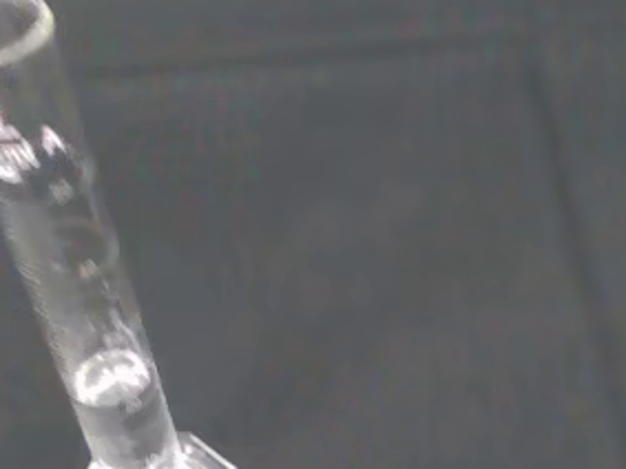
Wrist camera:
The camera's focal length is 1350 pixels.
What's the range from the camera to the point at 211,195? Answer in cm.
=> Roughly 56 cm
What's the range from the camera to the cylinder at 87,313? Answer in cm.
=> Roughly 37 cm
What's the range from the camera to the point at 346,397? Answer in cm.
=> Roughly 48 cm
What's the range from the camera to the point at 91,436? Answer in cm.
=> Roughly 40 cm
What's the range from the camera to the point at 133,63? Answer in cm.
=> Roughly 63 cm
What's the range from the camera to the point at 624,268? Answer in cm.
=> Roughly 51 cm
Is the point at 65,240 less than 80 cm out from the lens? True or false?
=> True
